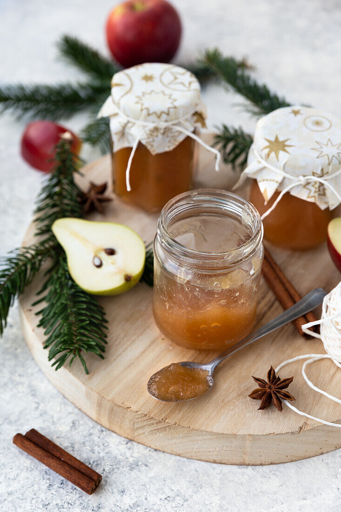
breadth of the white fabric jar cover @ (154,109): 7.7 cm
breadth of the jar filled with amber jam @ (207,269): 7.0 cm
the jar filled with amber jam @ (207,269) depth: 52.2 cm
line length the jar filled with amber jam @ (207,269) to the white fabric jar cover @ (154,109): 13.8 cm
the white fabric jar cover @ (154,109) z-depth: 59.1 cm
